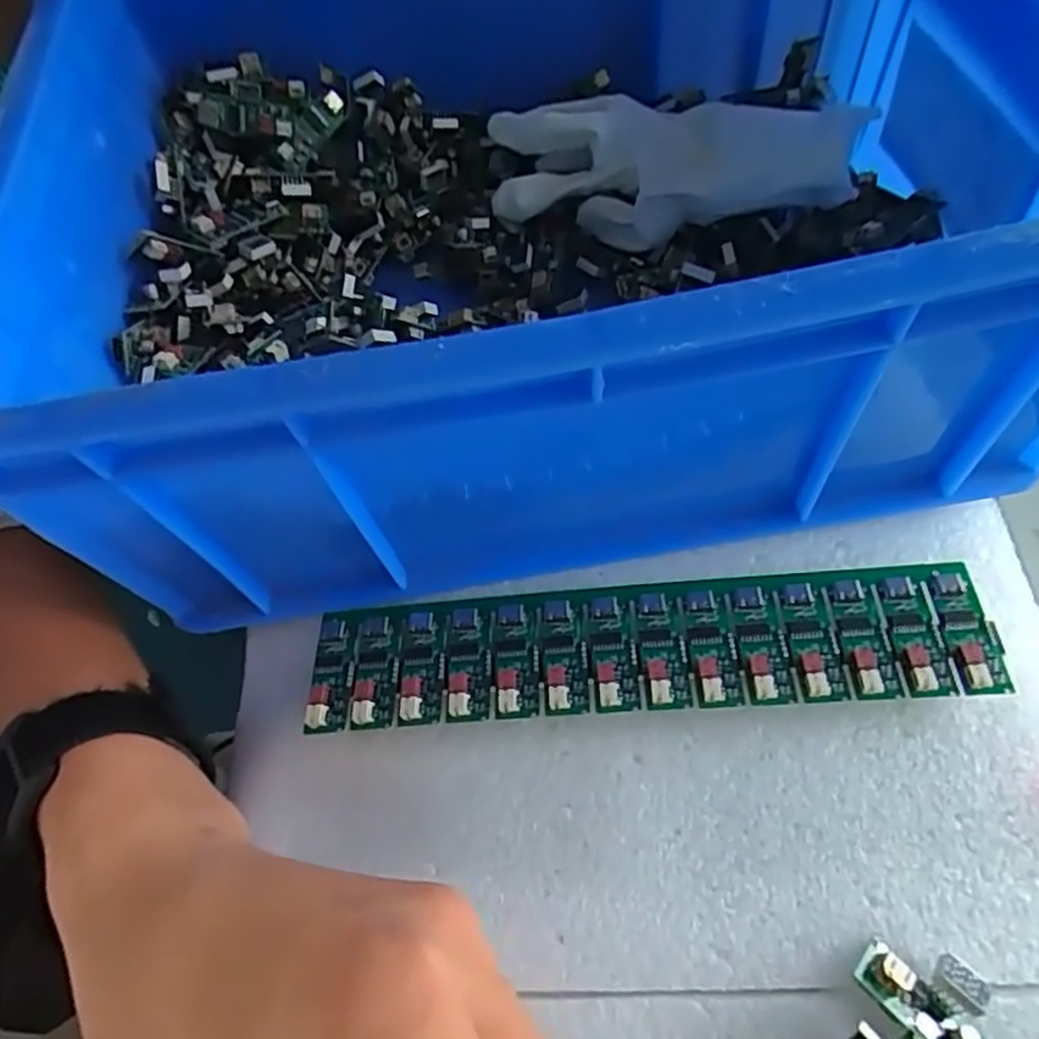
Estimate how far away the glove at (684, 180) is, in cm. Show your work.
Opposite edges: (488, 134), (853, 151)
Actual size: about 15.9 cm
Apparent size = sqrt((853 - 488)^2 + (151 - 134)^2) = 365 px
Focal length: about 730 px
Depth = focal length * actual size / apparent size = 730 * 15.9 / 365 = 31.8 cm
